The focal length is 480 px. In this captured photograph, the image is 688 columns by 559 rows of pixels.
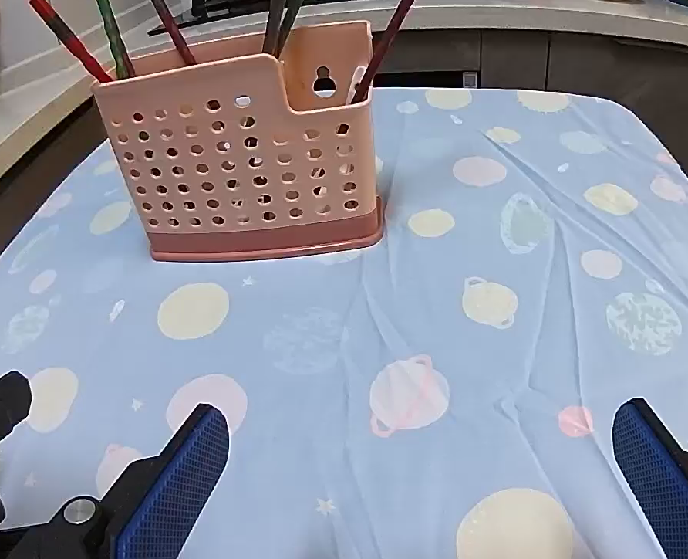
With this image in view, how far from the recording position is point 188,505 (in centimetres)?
9.6

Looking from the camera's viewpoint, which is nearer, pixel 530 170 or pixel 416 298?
pixel 416 298

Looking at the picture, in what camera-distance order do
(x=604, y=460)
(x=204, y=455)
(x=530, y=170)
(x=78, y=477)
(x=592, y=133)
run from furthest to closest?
(x=592, y=133) > (x=530, y=170) > (x=78, y=477) > (x=604, y=460) > (x=204, y=455)

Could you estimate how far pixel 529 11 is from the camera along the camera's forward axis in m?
0.64

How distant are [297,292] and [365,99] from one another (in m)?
0.13

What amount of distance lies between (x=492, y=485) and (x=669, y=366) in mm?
128

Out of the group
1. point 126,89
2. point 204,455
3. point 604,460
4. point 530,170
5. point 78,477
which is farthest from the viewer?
point 530,170

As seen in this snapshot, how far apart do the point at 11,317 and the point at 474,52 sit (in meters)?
0.75

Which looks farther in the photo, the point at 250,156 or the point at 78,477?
the point at 250,156

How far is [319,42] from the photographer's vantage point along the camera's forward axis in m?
0.29

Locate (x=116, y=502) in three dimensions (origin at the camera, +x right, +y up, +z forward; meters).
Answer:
(-0.046, -0.043, 0.079)

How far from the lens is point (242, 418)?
24.4 centimetres

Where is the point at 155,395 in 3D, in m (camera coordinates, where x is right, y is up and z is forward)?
(-0.114, -0.067, 0.263)

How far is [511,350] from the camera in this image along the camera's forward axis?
9.90 inches

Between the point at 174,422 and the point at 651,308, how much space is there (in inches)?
11.55

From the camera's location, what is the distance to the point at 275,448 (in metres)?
0.23

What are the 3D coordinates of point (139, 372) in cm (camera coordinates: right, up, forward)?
(-13.0, -5.7, 27.7)

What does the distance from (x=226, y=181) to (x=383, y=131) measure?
0.21 meters

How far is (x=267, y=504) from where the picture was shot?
0.21 meters

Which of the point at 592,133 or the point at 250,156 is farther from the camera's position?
the point at 592,133

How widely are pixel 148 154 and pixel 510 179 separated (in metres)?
0.28

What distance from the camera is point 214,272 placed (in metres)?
0.34

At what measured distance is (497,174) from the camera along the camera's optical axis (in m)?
0.38
